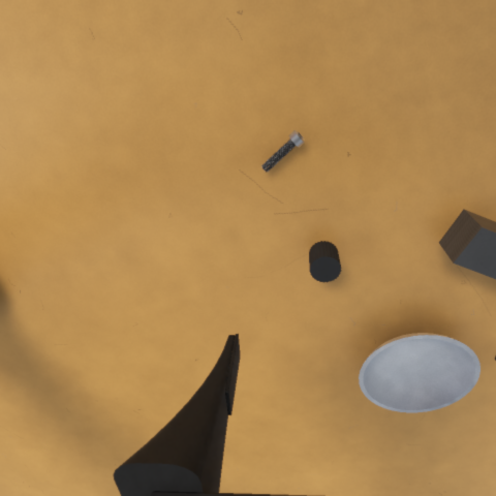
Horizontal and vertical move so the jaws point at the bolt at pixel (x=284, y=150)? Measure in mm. 31 millimeters to the left, then 52 millimeters up.
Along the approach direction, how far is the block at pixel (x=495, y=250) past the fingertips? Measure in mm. 62 millimeters.
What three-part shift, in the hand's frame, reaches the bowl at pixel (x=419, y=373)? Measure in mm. 70 millimeters to the right, then 109 millimeters down, then 84 millimeters forward.
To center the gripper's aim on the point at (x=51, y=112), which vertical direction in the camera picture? Up.
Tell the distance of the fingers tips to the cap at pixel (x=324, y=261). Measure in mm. 70 millimeters.
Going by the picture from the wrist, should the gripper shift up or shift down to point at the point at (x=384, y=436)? Down.
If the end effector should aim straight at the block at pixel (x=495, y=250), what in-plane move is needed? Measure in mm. 77 millimeters to the right, then 7 millimeters up.
